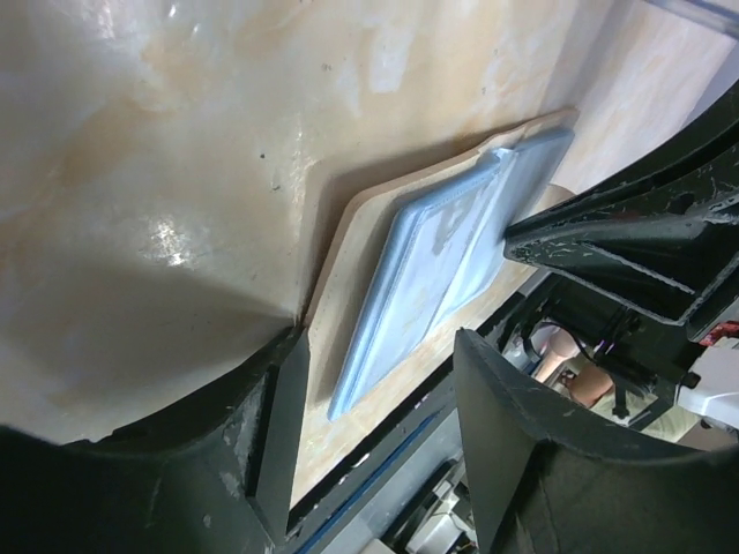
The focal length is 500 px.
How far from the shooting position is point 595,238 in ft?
0.658

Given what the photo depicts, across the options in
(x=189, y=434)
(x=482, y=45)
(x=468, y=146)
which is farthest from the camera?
(x=468, y=146)

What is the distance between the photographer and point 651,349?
42.7cm

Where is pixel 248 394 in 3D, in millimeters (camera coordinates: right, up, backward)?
(-22, -22, -92)

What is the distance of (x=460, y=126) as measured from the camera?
0.496 feet

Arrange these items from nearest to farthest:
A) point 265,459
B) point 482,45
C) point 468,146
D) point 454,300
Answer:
point 265,459
point 482,45
point 468,146
point 454,300

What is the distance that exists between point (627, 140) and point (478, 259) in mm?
228

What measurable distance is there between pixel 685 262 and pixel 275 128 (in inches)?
6.83

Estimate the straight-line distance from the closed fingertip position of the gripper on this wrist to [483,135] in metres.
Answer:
0.079

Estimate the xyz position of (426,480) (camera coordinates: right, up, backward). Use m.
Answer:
(0.086, -0.306, -0.745)

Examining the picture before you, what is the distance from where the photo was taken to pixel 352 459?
1.087 feet

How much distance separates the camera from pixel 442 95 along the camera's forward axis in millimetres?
133

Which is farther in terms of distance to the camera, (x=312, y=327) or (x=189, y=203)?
(x=312, y=327)

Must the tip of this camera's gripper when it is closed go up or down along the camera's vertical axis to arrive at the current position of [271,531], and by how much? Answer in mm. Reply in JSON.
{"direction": "down", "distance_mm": 32}

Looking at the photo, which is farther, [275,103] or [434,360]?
[434,360]

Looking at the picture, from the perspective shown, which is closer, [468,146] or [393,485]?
[468,146]

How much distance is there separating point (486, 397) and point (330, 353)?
0.295 ft

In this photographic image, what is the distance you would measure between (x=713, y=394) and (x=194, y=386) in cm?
42.3

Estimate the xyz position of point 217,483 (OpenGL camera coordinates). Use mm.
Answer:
(-21, -28, -68)

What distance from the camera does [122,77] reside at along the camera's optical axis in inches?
2.67

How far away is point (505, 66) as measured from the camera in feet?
0.493

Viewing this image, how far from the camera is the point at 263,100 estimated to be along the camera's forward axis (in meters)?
0.089

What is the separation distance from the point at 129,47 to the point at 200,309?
59 mm

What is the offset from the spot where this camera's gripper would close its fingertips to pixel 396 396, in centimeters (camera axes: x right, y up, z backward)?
(1.4, -5.3, -15.4)

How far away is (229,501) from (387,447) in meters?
0.316

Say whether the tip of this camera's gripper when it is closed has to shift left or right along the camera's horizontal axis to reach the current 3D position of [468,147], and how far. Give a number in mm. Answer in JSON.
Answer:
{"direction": "right", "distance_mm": 30}

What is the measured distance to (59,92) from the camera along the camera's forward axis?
63mm
